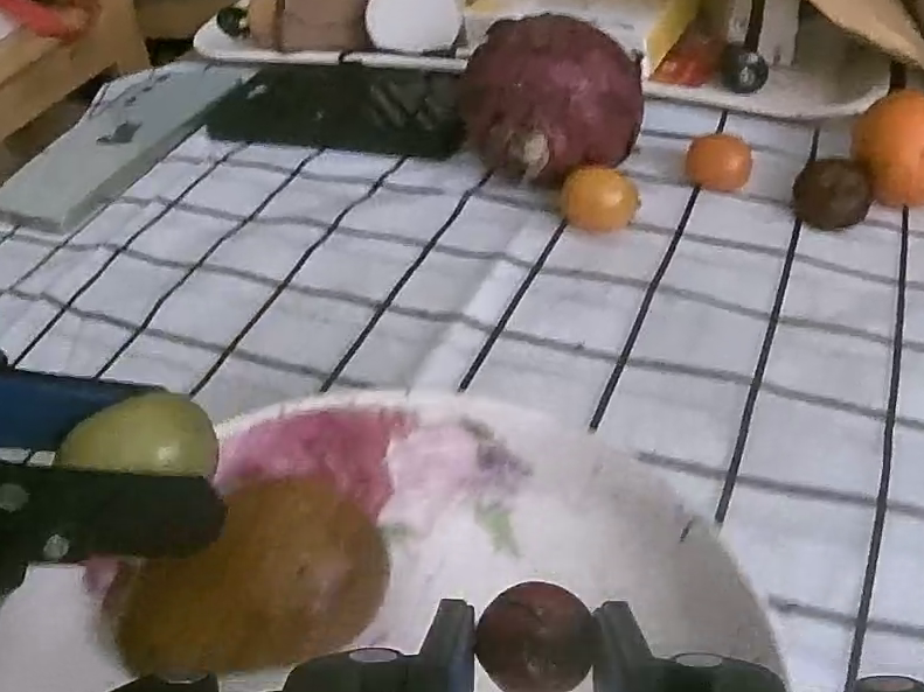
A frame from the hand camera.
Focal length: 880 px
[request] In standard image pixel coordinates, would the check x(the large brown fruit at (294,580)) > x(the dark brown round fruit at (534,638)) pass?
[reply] no
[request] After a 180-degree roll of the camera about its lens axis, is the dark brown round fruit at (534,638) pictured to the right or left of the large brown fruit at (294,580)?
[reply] left
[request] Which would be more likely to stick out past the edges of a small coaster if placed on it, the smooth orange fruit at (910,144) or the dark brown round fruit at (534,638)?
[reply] the smooth orange fruit
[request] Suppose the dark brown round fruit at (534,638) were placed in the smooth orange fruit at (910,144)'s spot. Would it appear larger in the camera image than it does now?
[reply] no
